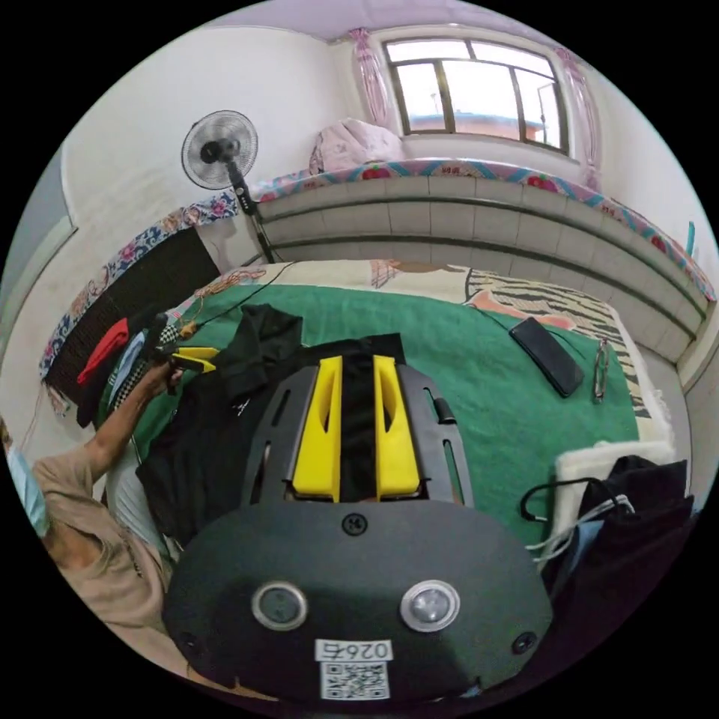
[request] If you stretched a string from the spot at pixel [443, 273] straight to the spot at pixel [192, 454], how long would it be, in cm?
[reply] 86.4cm.
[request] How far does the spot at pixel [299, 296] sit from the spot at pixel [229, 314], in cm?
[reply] 31.9cm.
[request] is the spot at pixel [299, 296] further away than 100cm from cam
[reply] No.
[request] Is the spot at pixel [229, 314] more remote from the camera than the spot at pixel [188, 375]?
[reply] Yes.
